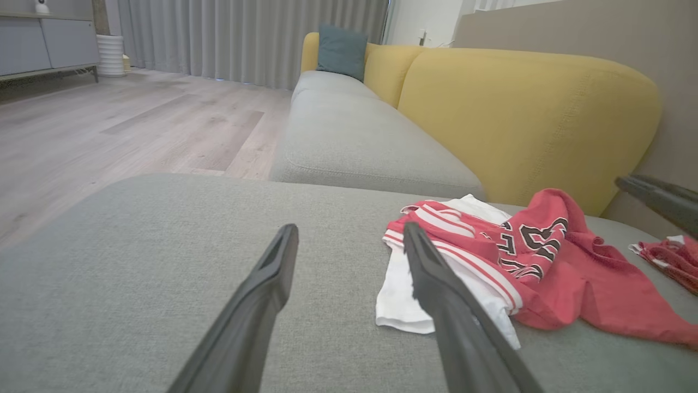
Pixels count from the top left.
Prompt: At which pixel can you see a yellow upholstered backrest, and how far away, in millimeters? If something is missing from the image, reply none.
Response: (523, 109), 662 mm

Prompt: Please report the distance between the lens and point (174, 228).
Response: 291 mm.

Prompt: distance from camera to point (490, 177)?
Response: 747 mm.

